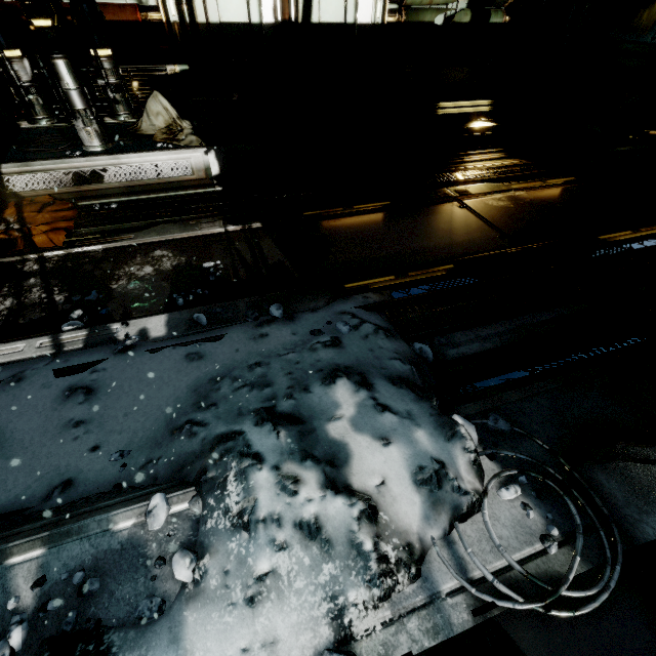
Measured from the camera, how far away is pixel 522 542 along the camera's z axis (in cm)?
156

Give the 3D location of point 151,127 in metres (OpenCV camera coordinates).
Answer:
(-3.11, -3.52, 5.77)

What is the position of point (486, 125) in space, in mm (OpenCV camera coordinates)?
(3191, -4079, 6609)

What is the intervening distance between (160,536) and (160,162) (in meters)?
5.45

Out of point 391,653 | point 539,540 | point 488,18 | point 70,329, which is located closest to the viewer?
point 391,653

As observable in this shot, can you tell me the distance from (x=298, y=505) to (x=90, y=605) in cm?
95

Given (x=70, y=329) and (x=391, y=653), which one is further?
(x=70, y=329)

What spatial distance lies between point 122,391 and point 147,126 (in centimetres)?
542

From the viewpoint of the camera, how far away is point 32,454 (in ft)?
7.11

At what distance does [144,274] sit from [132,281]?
5.9 inches

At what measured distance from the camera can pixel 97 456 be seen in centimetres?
213

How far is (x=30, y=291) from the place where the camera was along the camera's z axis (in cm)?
344

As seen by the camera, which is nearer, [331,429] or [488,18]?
[331,429]

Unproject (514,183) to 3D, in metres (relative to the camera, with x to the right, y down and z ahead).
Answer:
(3.16, -2.45, 5.57)

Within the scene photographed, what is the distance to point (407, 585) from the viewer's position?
4.69ft

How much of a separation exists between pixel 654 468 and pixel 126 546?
2.38 metres

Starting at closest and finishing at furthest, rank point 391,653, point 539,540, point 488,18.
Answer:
1. point 391,653
2. point 539,540
3. point 488,18

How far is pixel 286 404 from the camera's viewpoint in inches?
81.4

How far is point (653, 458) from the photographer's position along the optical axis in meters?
1.47

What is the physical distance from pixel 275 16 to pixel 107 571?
786 centimetres

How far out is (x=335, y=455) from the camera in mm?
1674

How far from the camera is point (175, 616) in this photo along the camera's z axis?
1.33 m

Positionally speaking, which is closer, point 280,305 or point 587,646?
point 587,646
